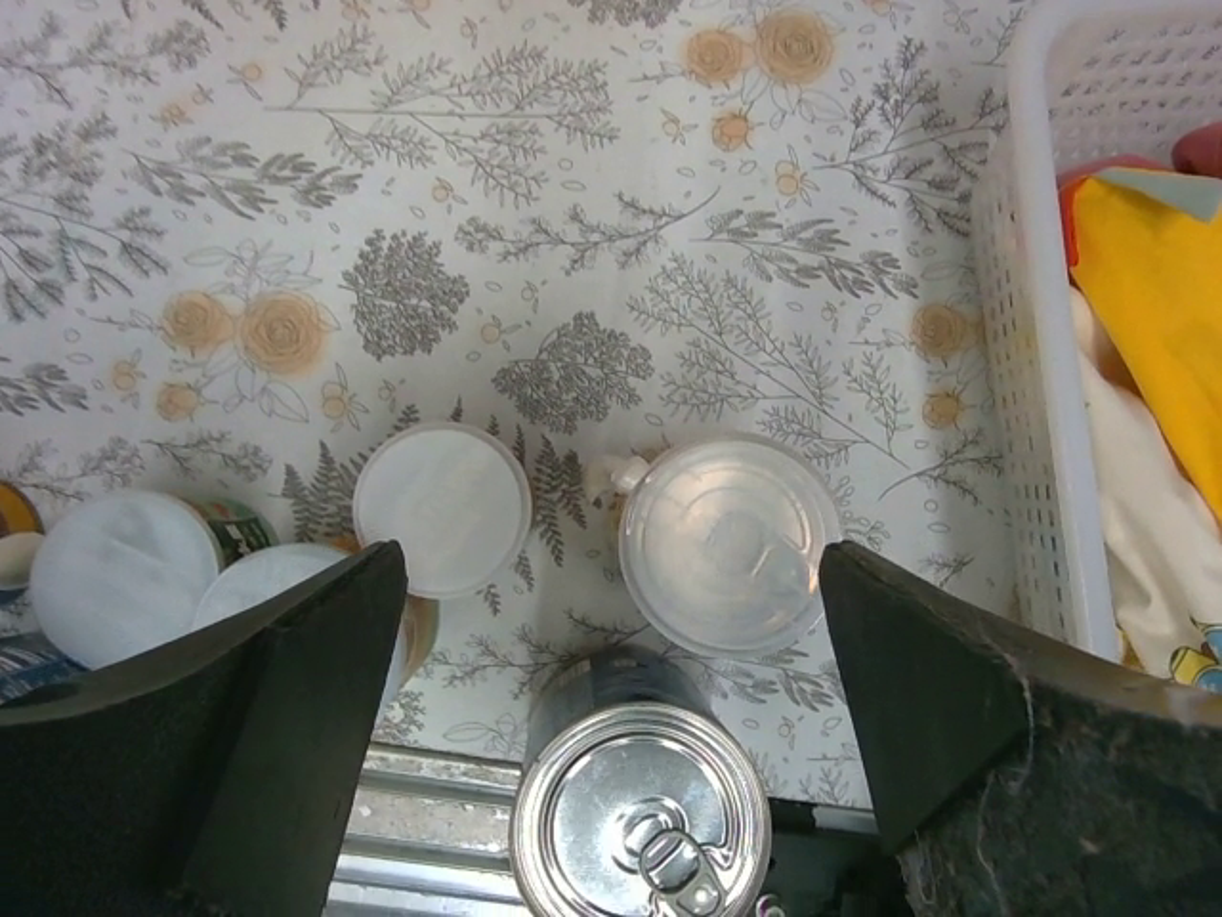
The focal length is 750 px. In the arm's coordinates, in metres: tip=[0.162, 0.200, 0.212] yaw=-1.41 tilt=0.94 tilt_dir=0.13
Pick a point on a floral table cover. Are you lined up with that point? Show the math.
Floral table cover: pixel (579, 228)
Where the gripper would land if lowered straight down: (600, 536)
Error right in the image ≈ -0.010 m
Error up in the image ≈ 0.149 m
Image right, in the arm's axes = (cos(yaw), sin(yaw)) = (cos(-1.41), sin(-1.41)) = (0.160, -0.987)
Image up, in the arm's axes = (-sin(yaw), cos(yaw)) = (0.987, 0.160)
Move = error right × image right + error up × image up = -0.010 × (0.160, -0.987) + 0.149 × (0.987, 0.160) = (0.145, 0.034) m
Goal = tip + move = (0.162, 0.200) + (0.145, 0.034) = (0.307, 0.234) m
Distance to move = √(0.145² + 0.034²) = 0.149 m
Lined up (within 0.02 m)? 0.149 ≥ 0.02, so no
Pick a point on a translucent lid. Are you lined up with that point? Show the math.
Translucent lid: pixel (728, 530)
Where the gripper would land if lowered straight down: (600, 536)
Error right in the image ≈ 0.035 m
Error up in the image ≈ 0.005 m
Image right, in the arm's axes = (cos(yaw), sin(yaw)) = (cos(-1.41), sin(-1.41)) = (0.160, -0.987)
Image up, in the arm's axes = (-sin(yaw), cos(yaw)) = (0.987, 0.160)
Move = error right × image right + error up × image up = 0.035 × (0.160, -0.987) + 0.005 × (0.987, 0.160) = (0.011, -0.034) m
Goal = tip + move = (0.162, 0.200) + (0.011, -0.034) = (0.173, 0.166) m
Distance to move = √(0.011² + (-0.034)²) = 0.036 m
Lined up (within 0.02 m)? 0.036 ≥ 0.02, so no
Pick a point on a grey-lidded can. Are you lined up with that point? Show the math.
Grey-lidded can: pixel (642, 820)
Where the gripper would land if lowered straight down: (600, 536)
Error right in the image ≈ 0.013 m
Error up in the image ≈ -0.090 m
Image right, in the arm's axes = (cos(yaw), sin(yaw)) = (cos(-1.41), sin(-1.41)) = (0.160, -0.987)
Image up, in the arm's axes = (-sin(yaw), cos(yaw)) = (0.987, 0.160)
Move = error right × image right + error up × image up = 0.013 × (0.160, -0.987) + (-0.090) × (0.987, 0.160) = (-0.087, -0.027) m
Goal = tip + move = (0.162, 0.200) + (-0.087, -0.027) = (0.075, 0.173) m
Distance to move = √((-0.087)² + (-0.027)²) = 0.091 m
Lined up (within 0.02 m)? 0.091 ≥ 0.02, so no
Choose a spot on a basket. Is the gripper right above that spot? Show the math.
Basket: pixel (1114, 77)
Where the gripper would land if lowered straight down: (600, 536)
Error right in the image ≈ 0.216 m
Error up in the image ≈ 0.193 m
Image right, in the arm's axes = (cos(yaw), sin(yaw)) = (cos(-1.41), sin(-1.41)) = (0.160, -0.987)
Image up, in the arm's axes = (-sin(yaw), cos(yaw)) = (0.987, 0.160)
Move = error right × image right + error up × image up = 0.216 × (0.160, -0.987) + 0.193 × (0.987, 0.160) = (0.225, -0.182) m
Goal = tip + move = (0.162, 0.200) + (0.225, -0.182) = (0.387, 0.018) m
Distance to move = √(0.225² + (-0.182)²) = 0.289 m
Lined up (within 0.02 m)? 0.289 ≥ 0.02, so no
